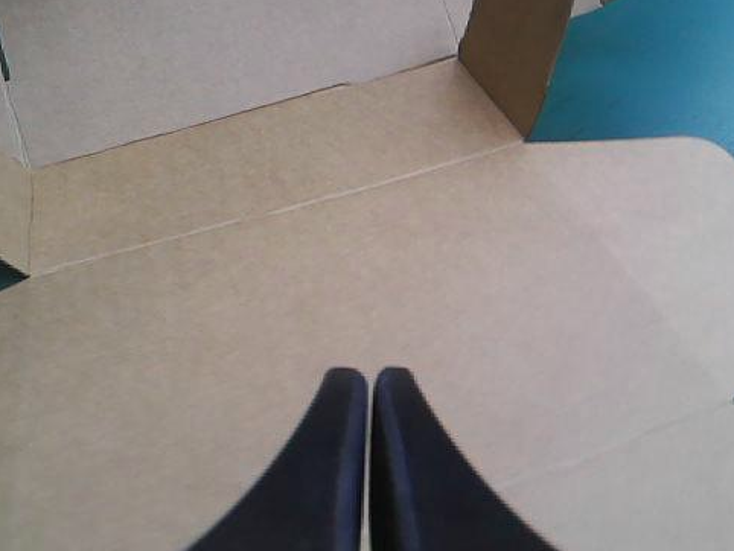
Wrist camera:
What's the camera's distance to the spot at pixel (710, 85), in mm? ~494 mm
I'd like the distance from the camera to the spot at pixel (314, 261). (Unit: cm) ~37.9 cm
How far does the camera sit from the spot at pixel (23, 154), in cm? ~46.8 cm
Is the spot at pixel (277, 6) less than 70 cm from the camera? yep
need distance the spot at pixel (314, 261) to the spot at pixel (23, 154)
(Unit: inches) ~8.6 in
